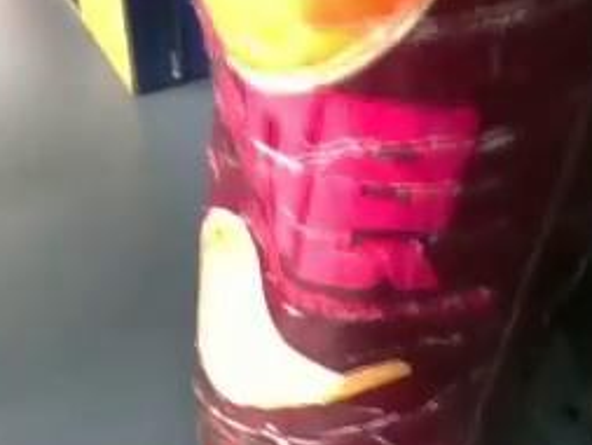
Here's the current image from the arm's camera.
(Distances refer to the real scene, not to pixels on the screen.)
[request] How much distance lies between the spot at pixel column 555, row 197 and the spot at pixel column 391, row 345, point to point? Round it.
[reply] 1 inch
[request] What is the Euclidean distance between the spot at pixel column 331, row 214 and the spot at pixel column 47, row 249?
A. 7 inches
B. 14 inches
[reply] A
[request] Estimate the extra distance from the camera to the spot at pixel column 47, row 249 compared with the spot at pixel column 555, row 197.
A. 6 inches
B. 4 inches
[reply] A
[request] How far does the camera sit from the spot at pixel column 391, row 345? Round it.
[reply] 4 inches
